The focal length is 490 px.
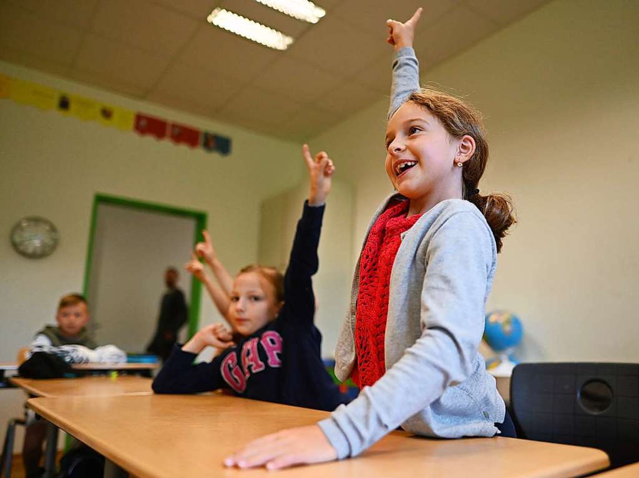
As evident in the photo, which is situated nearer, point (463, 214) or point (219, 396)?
point (463, 214)

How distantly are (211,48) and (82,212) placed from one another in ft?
5.66

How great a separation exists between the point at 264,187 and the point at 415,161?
14.0 feet

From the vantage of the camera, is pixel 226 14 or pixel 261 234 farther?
pixel 261 234

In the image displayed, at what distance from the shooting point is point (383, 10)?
9.87ft

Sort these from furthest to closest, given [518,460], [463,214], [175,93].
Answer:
[175,93] > [463,214] > [518,460]

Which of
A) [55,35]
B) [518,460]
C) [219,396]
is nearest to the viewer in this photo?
[518,460]

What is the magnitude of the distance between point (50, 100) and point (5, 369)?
263 cm

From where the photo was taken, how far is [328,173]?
1270 millimetres

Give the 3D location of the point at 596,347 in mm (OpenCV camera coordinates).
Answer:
(1401, 548, 2455)

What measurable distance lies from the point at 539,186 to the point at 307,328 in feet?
6.39

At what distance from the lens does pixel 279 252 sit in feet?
14.8

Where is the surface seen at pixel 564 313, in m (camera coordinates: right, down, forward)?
(1.32, 0.40, 2.62)

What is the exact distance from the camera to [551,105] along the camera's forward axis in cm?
285

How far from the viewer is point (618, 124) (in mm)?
2521

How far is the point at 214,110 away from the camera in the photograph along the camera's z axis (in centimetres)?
455

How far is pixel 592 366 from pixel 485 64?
2666 millimetres

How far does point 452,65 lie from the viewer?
354 centimetres

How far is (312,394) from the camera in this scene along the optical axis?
1509 millimetres

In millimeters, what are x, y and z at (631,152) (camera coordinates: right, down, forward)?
(1567, -432, 2439)

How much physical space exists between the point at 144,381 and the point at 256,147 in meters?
3.32

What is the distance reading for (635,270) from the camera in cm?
235

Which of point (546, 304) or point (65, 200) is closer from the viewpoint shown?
point (546, 304)
